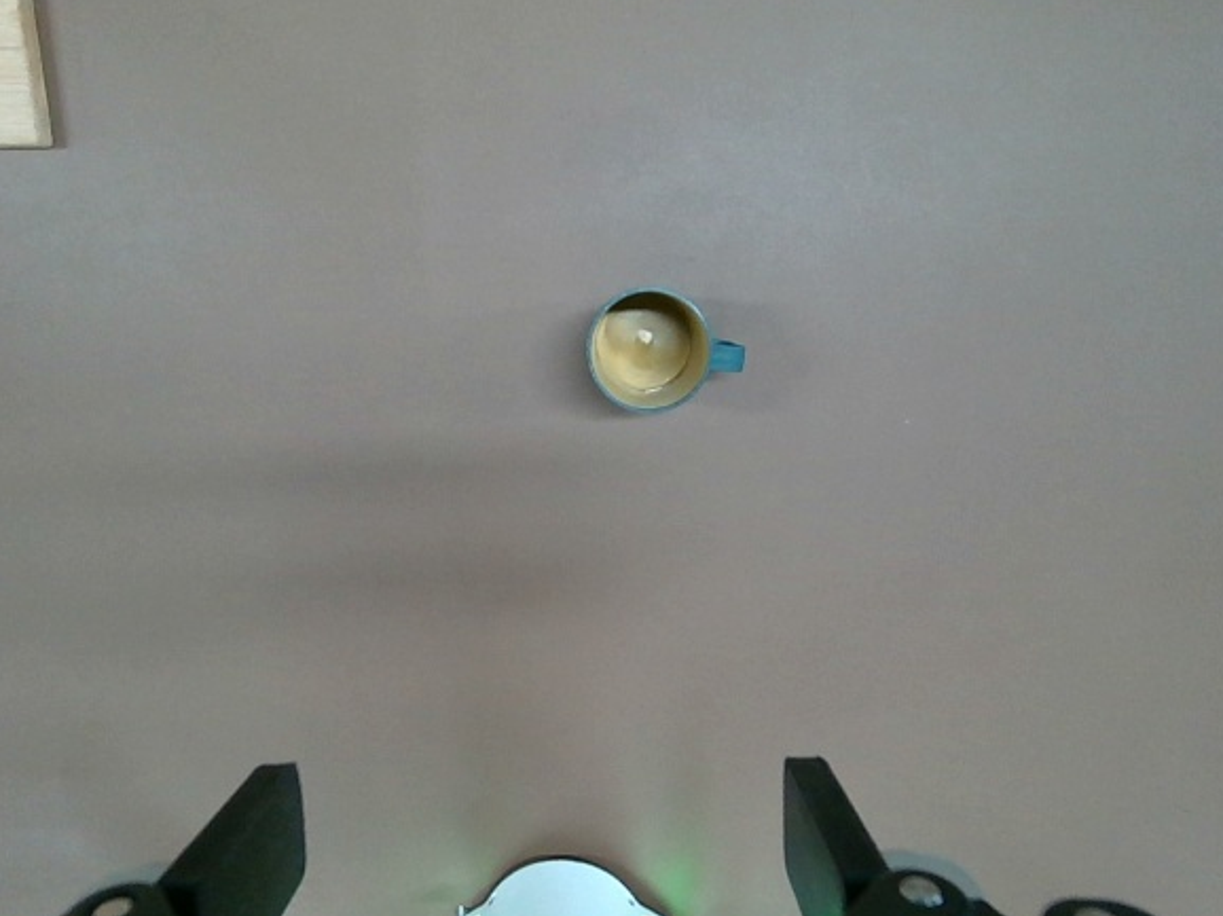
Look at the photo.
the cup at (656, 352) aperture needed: 8.9 cm
